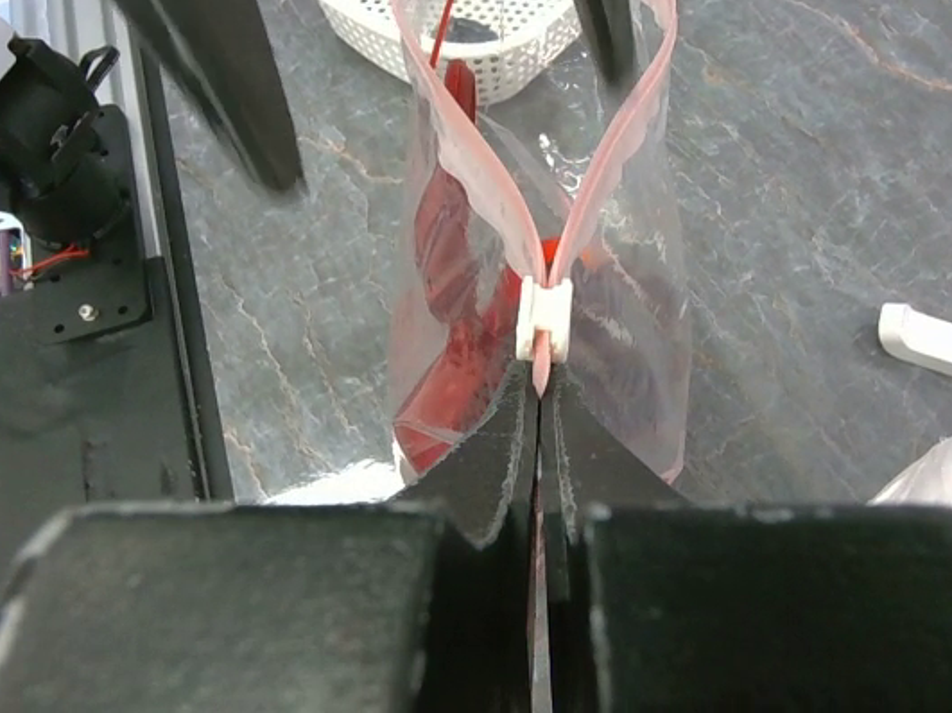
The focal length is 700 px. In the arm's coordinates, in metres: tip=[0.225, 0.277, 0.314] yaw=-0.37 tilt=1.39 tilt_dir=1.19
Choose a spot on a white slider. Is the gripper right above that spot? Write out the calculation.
White slider: at (545, 316)
Where the gripper would land: (541, 382)
Gap right in the image ~ 0.000 m
Gap up in the image ~ 0.003 m
Image right, in the arm's axes = (cos(yaw), sin(yaw)) = (cos(-0.37), sin(-0.37)) = (0.932, -0.362)
Image up, in the arm's axes = (-sin(yaw), cos(yaw)) = (0.362, 0.932)
Move = gap right * image right + gap up * image up = 0.000 * (0.932, -0.362) + 0.003 * (0.362, 0.932) = (0.001, 0.003) m
Goal = tip + move = (0.225, 0.277) + (0.001, 0.003) = (0.226, 0.280) m
Length of the move = sqrt(0.001**2 + 0.003**2) = 0.003 m
Lined up (within 0.02 m)? 0.003 < 0.02, so yes
